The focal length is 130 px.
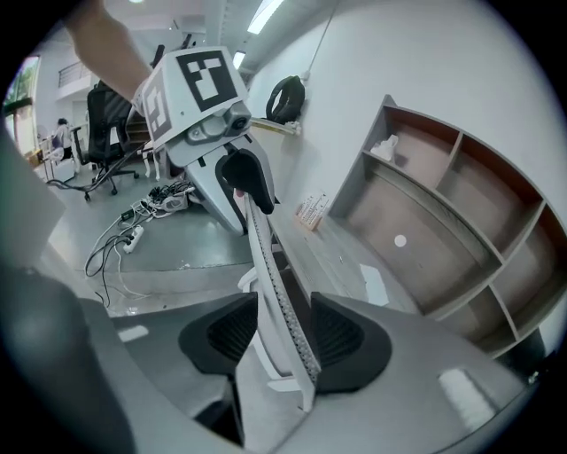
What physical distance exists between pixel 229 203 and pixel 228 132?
8.0cm

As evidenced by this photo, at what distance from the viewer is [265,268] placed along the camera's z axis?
114 mm

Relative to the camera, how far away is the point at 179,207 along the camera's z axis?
90.9cm

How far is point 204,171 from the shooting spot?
0.381ft

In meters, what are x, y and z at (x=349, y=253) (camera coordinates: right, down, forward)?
(0.250, 0.100, 0.473)

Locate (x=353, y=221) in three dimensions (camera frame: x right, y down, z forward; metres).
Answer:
(0.368, -0.029, 0.663)

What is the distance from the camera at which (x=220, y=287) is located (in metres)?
0.858

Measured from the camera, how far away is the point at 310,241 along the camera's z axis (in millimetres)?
454

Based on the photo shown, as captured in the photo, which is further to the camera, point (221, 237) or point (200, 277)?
point (221, 237)

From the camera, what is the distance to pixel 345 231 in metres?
0.588

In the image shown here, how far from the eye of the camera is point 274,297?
0.330ft

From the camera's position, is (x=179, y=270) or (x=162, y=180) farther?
(x=162, y=180)

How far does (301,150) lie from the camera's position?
0.994 m

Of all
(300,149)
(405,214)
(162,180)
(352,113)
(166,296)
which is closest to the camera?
(405,214)

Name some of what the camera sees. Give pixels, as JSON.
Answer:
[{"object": "backrest", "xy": [270, 265]}]

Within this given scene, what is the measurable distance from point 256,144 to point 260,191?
66mm

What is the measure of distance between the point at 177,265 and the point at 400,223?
113.2cm

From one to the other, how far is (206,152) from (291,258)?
32.2cm
